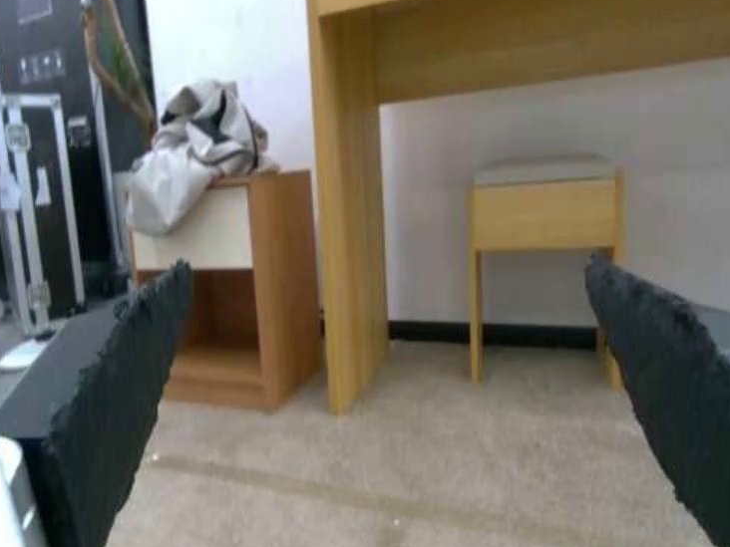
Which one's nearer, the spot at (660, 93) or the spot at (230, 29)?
The spot at (660, 93)
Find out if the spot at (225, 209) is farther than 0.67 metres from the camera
Yes
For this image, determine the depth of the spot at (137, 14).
Roughly 2.50 metres
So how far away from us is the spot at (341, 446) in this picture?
Roughly 1.01 metres
